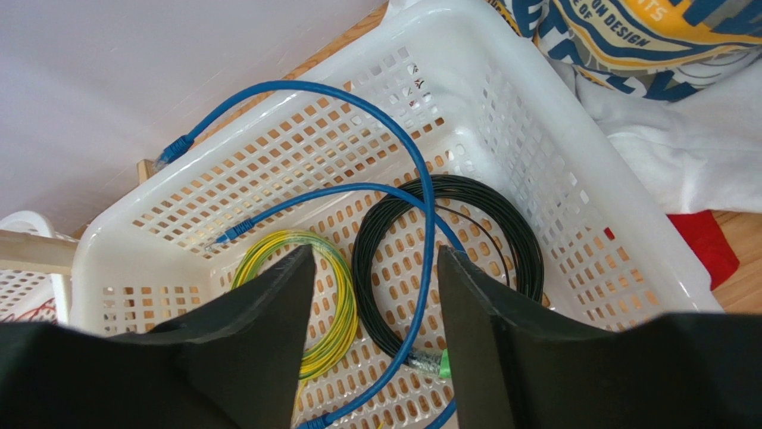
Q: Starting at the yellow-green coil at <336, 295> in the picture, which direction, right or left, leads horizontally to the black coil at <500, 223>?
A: right
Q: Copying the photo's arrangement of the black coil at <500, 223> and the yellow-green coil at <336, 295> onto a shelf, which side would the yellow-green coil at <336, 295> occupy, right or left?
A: left
